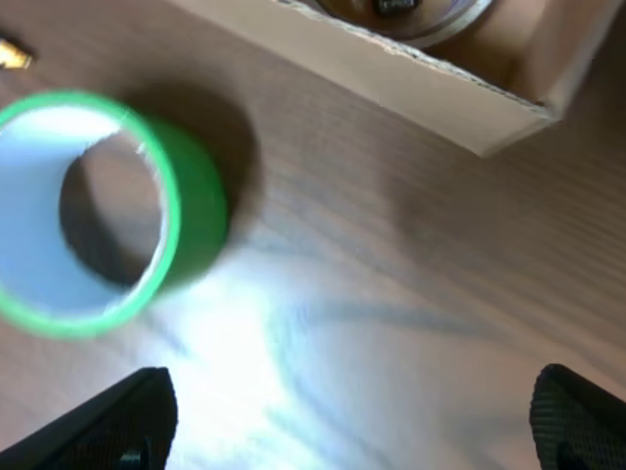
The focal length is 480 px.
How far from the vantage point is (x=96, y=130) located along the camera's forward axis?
223 millimetres

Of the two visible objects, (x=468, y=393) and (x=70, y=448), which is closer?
(x=70, y=448)

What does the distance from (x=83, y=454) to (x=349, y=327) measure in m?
0.158

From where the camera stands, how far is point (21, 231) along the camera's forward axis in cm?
21.1

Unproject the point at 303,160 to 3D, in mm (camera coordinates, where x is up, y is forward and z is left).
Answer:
(34, 217, 4)

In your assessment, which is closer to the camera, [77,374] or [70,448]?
[70,448]

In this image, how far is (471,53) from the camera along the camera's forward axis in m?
0.201

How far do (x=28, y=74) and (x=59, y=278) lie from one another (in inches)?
3.93

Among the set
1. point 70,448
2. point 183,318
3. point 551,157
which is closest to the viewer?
point 70,448

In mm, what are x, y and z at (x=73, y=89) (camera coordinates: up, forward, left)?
(68, 232, 112)

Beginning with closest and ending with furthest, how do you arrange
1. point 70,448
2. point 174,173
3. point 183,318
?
point 70,448 → point 174,173 → point 183,318

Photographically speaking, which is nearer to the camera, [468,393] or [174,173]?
[174,173]

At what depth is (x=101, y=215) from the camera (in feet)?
0.768

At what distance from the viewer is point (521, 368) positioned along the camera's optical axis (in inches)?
8.15

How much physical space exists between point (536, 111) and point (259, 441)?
0.626 ft

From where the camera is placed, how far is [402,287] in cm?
21.3

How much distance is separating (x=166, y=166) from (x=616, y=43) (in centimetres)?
19.1

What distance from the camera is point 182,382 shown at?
9.19 inches

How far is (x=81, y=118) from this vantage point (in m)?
0.203

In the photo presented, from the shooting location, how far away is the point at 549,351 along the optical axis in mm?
204

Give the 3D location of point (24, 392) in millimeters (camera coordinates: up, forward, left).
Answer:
(-77, 247, 141)

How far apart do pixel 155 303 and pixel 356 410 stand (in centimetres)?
10.6

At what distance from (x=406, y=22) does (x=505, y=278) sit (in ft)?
0.394
